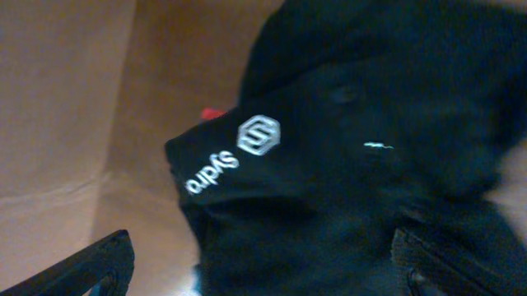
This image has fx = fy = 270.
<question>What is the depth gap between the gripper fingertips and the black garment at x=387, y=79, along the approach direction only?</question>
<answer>Approx. 0.154 meters.</answer>
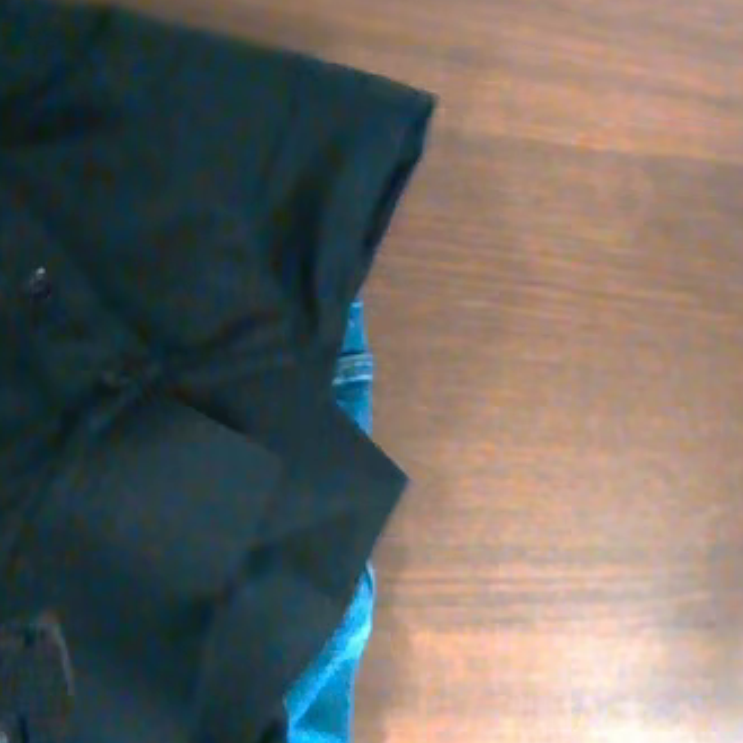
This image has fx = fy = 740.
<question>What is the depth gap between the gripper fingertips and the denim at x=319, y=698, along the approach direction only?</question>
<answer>Approx. 0.169 meters.</answer>
